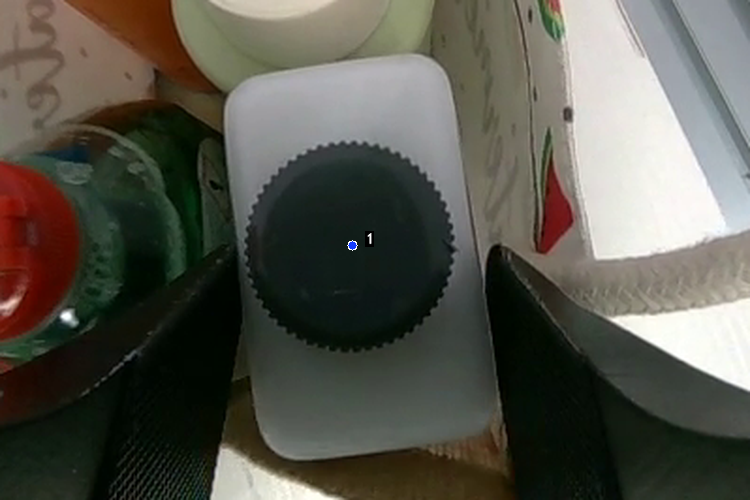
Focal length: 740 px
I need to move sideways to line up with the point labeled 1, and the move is 0.2 centimetres left.
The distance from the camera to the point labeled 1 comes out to 12.2 centimetres.
